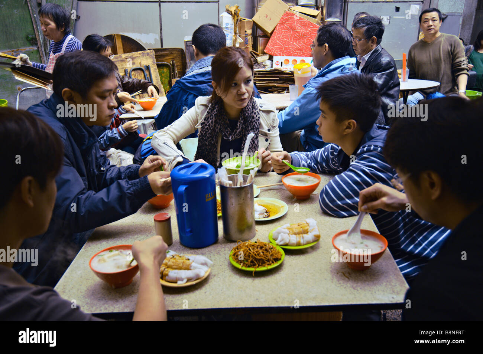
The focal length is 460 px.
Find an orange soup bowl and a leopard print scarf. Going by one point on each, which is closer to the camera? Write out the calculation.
Orange soup bowl: at (360, 258), depth: about 121.4 cm
Leopard print scarf: at (223, 128), depth: about 228.2 cm
Compare the depths: 121.4 < 228.2
Closer: orange soup bowl
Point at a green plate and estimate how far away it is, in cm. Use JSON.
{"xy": [260, 268], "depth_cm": 123.5}
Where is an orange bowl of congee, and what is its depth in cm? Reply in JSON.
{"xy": [359, 249], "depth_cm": 128.4}
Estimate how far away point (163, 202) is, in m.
1.616
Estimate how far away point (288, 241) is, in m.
1.336
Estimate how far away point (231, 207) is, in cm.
135.8
